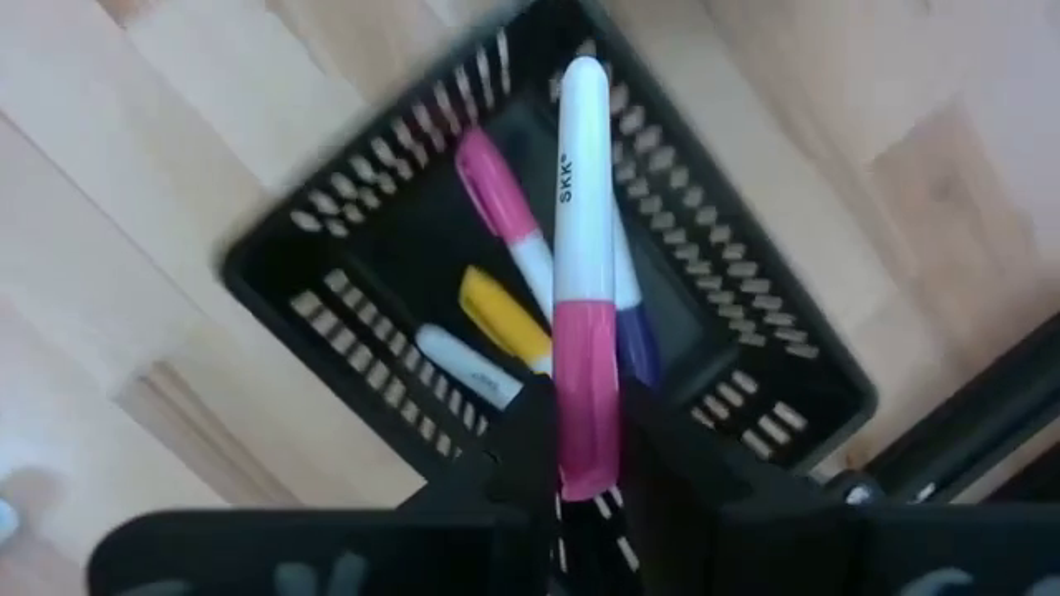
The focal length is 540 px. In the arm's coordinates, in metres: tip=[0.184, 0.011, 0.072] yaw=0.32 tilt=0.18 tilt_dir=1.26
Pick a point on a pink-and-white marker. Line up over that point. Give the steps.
Pink-and-white marker: at (578, 249)
Spot straight below the gripper: (584, 392)
Gap right in the image ≈ -0.001 m
Gap up in the image ≈ 0.029 m
Image right, in the arm's axes = (cos(yaw), sin(yaw)) = (cos(0.32), sin(0.32)) = (0.949, 0.315)
Image up, in the arm's axes = (-sin(yaw), cos(yaw)) = (-0.315, 0.949)
Move = gap right × image right + gap up × image up = -0.001 × (0.949, 0.315) + 0.029 × (-0.315, 0.949) = (-0.010, 0.027) m
Target = tip + move = (0.184, 0.011) + (-0.010, 0.027) = (0.174, 0.038) m
Distance to move = √((-0.010)² + 0.027²) = 0.029 m
Lined up already (within 0.02 m)? 0.029 ≥ 0.02, so no
